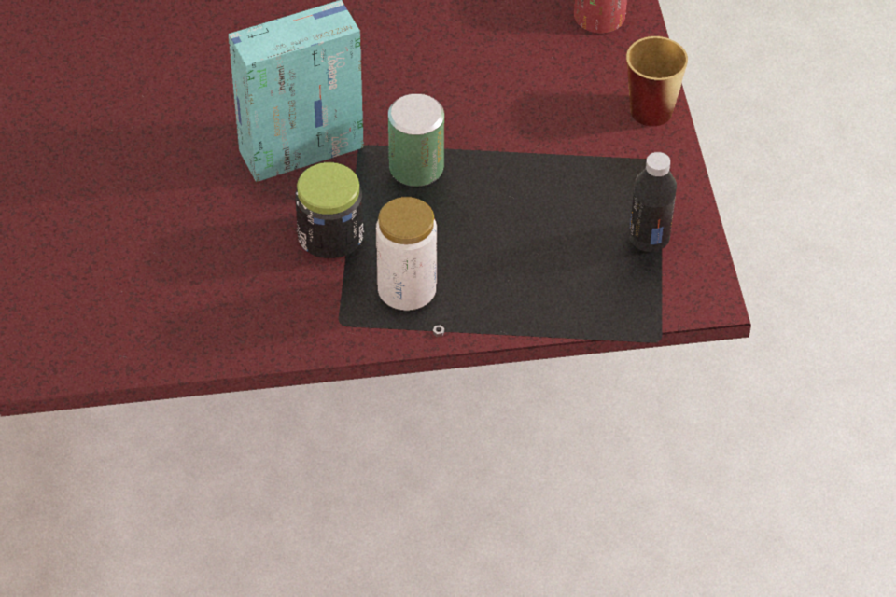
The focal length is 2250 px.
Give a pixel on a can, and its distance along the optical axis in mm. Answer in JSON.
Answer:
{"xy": [416, 139], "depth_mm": 2968}

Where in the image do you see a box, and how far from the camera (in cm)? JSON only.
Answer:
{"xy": [298, 90], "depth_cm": 294.9}

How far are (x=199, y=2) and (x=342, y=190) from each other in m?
0.520

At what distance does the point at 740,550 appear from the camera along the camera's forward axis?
3645 mm

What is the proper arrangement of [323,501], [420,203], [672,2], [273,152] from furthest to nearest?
1. [672,2]
2. [323,501]
3. [273,152]
4. [420,203]

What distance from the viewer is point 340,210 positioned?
9.485ft

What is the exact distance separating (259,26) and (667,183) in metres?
0.566

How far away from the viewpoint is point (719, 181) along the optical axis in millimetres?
4153

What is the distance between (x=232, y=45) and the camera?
2908 mm

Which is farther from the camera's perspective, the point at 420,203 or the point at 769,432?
the point at 769,432

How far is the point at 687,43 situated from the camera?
14.374 feet

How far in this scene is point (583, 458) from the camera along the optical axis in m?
3.758

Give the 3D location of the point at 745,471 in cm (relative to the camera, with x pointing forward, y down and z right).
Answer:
(374.4, 28.8, 49.4)

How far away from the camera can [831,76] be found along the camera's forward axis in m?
4.326

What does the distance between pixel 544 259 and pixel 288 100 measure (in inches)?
15.57

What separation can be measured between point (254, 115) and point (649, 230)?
1.764 ft

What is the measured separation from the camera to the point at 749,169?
4.173 m

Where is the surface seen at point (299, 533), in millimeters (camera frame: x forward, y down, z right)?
(3660, 381, -242)

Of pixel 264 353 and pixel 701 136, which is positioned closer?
pixel 264 353
